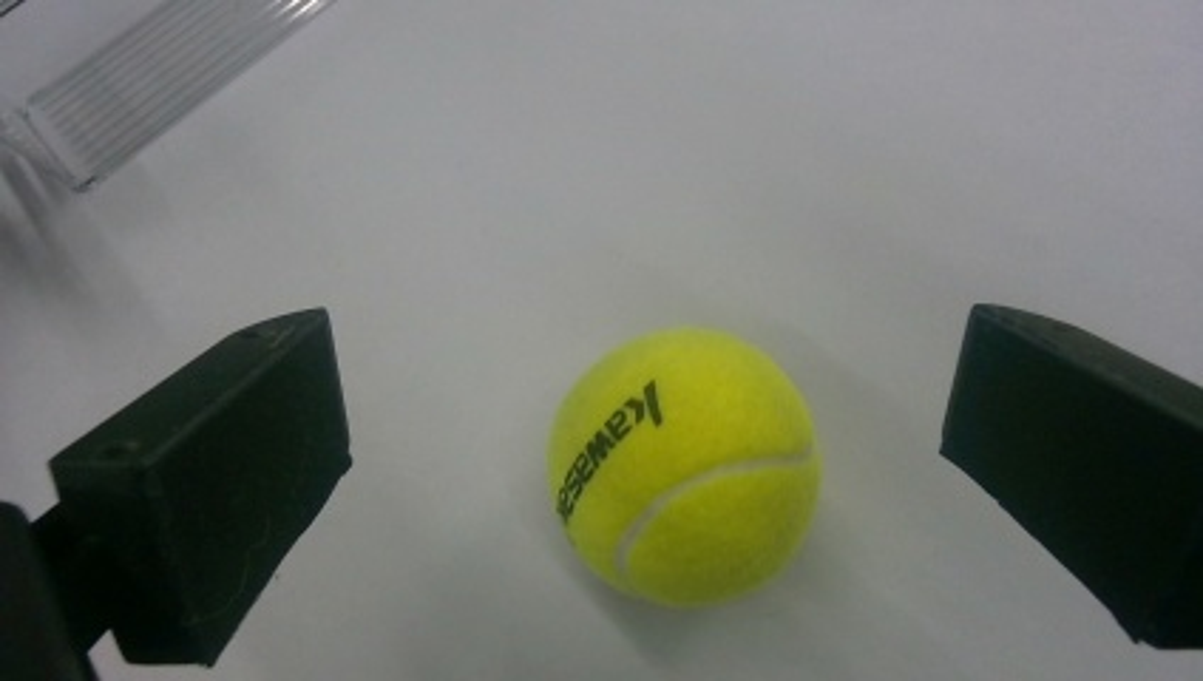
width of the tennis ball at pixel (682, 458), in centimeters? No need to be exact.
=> 6
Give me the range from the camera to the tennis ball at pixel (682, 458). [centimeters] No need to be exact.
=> 12
